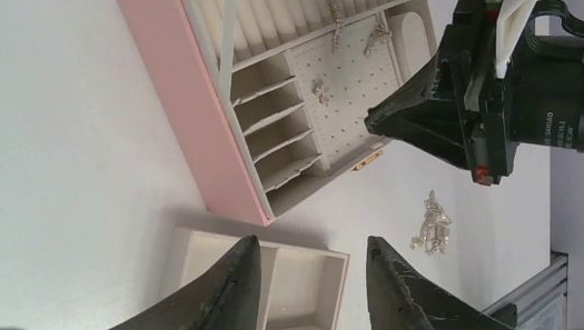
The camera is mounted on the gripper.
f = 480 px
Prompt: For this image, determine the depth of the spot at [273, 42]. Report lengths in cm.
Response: 33.7 centimeters.

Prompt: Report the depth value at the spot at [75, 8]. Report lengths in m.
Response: 0.321 meters.

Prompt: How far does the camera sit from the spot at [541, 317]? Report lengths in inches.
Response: 30.9 inches.

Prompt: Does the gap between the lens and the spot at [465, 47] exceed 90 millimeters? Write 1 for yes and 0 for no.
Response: 1

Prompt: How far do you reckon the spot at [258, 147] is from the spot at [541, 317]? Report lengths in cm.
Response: 69.5 centimeters.

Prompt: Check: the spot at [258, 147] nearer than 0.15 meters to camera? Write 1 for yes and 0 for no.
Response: 0

